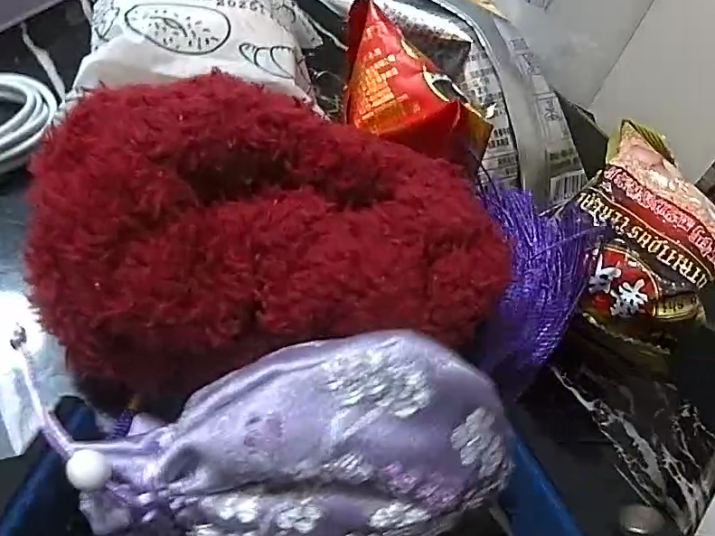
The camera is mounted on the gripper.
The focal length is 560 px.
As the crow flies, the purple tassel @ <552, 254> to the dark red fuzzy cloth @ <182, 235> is 79 millimetres.
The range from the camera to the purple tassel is 113 millimetres.
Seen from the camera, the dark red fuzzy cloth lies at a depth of 101 millimetres.
